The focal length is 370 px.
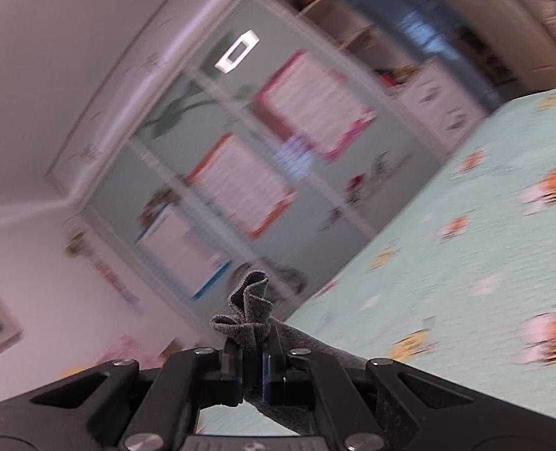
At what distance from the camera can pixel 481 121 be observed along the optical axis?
2.044m

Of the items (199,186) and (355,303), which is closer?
(355,303)

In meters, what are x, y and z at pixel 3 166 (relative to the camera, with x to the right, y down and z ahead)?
(-1.893, -0.446, 2.083)

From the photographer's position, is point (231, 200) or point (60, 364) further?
point (231, 200)

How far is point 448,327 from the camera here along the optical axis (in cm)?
62.5

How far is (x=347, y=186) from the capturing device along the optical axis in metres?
2.319

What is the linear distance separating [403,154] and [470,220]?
143.2 cm

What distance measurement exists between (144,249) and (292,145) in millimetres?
1306

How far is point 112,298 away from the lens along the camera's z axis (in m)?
2.267

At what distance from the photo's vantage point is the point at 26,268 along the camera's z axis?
1.875 m

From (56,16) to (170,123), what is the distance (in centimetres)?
109.3

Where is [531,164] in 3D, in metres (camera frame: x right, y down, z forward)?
(0.623, -0.158, 0.764)

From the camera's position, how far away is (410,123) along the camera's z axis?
2153 millimetres

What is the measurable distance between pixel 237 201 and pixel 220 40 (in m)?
1.094

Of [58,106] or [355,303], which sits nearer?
[355,303]

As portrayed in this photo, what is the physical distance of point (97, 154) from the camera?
2.531 metres

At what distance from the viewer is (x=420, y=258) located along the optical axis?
970 millimetres

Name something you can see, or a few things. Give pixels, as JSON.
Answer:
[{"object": "bunched cuff", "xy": [248, 314]}]
